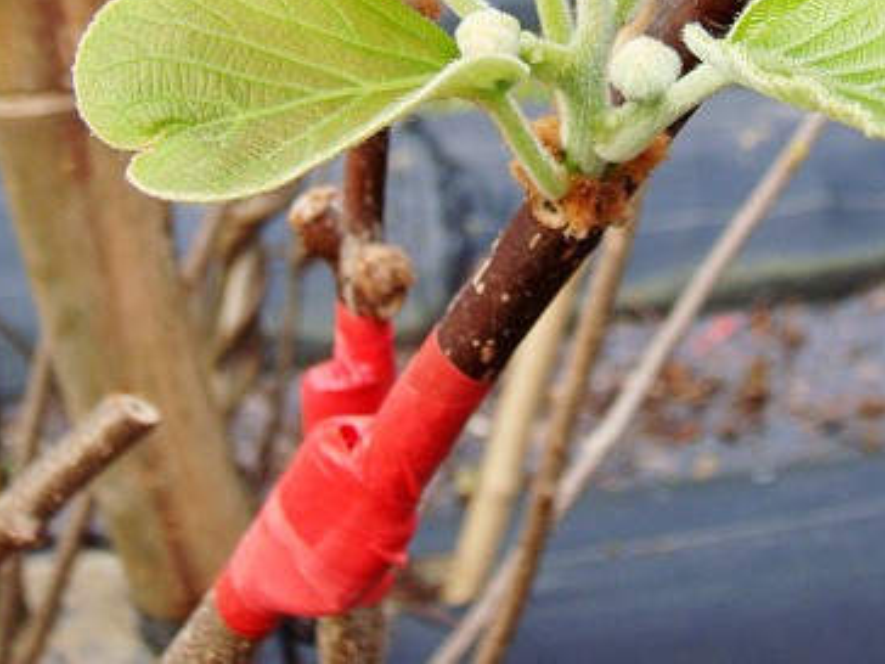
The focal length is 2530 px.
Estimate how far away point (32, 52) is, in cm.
57.2
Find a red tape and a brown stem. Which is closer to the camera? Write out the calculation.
Red tape: pixel (348, 504), depth: about 42.9 cm
Brown stem: pixel (553, 249), depth: about 37.6 cm
Comparison: 37.6 < 42.9
Closer to the camera: brown stem
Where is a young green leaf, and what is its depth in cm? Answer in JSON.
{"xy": [261, 71], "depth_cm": 34.8}
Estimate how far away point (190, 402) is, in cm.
62.4
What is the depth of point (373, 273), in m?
0.457
